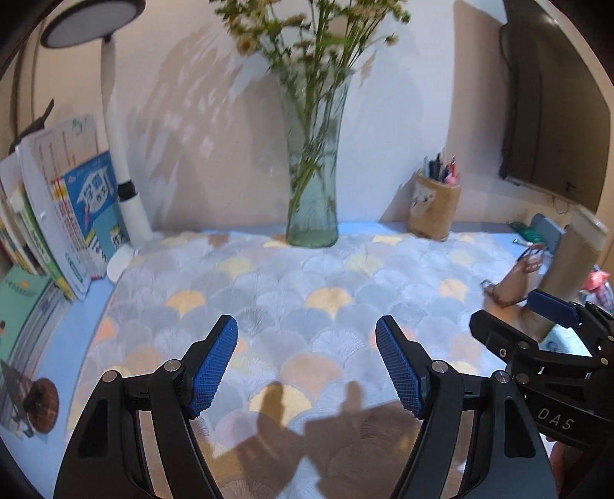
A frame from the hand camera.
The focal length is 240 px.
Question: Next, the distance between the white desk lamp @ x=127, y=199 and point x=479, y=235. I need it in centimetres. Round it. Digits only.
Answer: 72

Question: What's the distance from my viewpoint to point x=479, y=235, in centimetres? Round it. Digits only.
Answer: 43

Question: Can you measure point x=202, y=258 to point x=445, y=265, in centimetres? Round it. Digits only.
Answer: 40

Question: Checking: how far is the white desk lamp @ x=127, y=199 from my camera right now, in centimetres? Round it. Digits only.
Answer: 32

